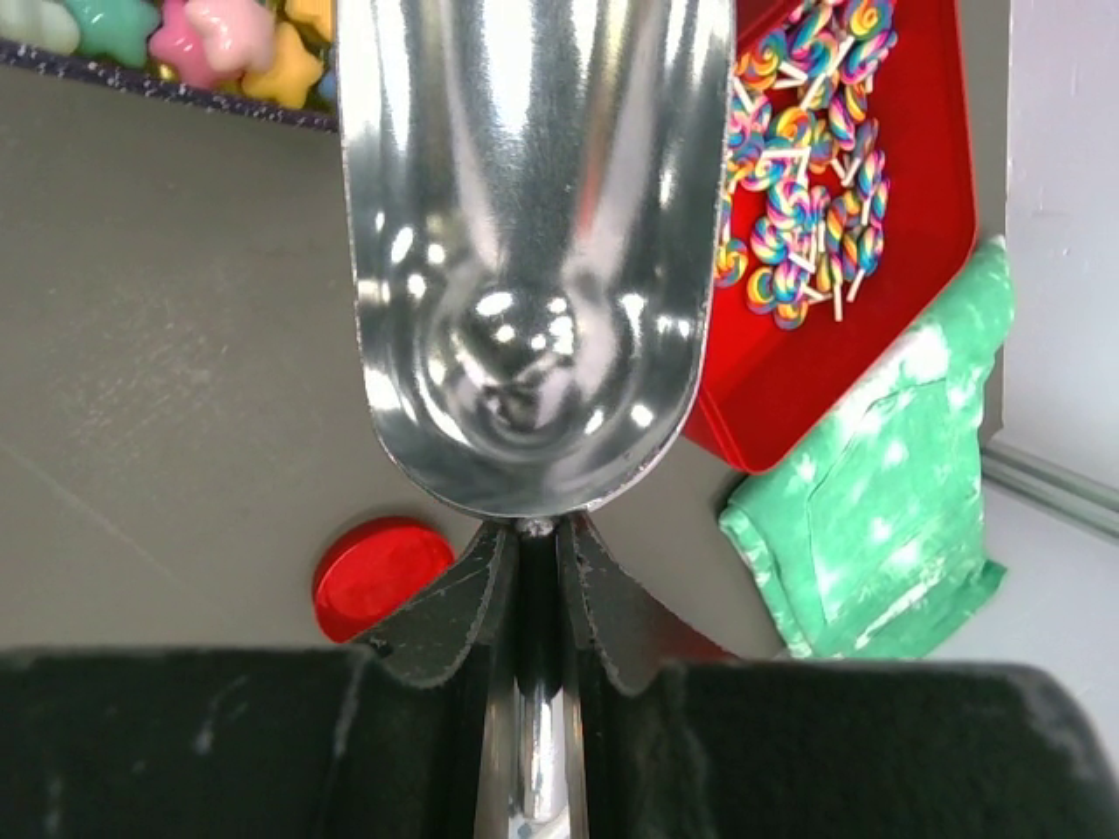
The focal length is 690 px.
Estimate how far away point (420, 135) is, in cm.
10.4
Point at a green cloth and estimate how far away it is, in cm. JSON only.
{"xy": [857, 537], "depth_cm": 48.0}
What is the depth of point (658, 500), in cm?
39.7
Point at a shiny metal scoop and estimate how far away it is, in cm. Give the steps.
Location: (534, 140)
Opposite edges: (354, 259), (710, 259)
Size in the image = 710 - 354 = 356 px
True size ≈ 5.9 cm
Distance = focal length * true size / size in the image = 690 * 5.9 / 356 = 11.4 cm
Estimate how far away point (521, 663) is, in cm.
11.2
